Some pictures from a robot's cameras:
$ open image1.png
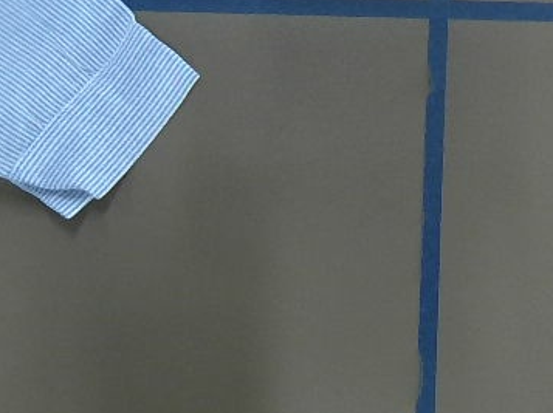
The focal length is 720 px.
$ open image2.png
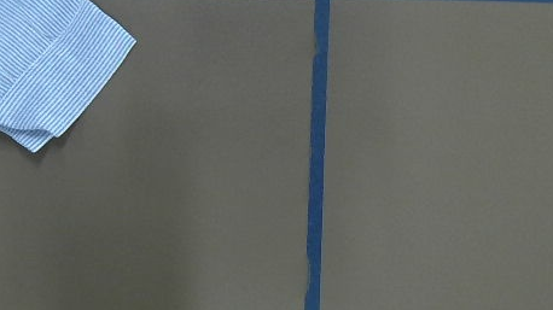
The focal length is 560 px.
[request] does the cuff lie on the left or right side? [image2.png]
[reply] Left
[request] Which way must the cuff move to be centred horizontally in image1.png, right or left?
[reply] Right
